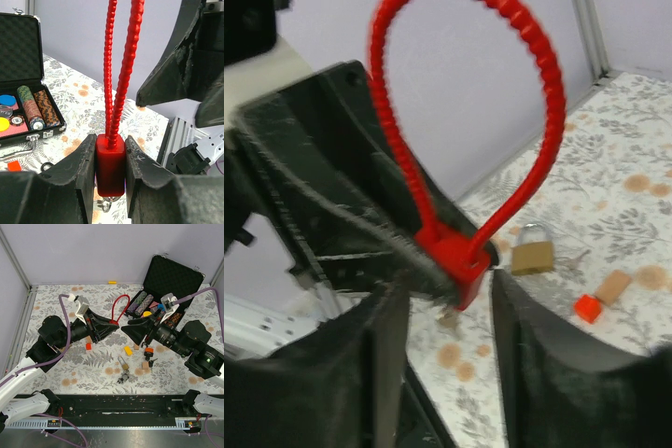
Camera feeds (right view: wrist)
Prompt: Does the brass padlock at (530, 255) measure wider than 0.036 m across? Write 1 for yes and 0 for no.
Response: 1

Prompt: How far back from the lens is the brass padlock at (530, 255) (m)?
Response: 0.631

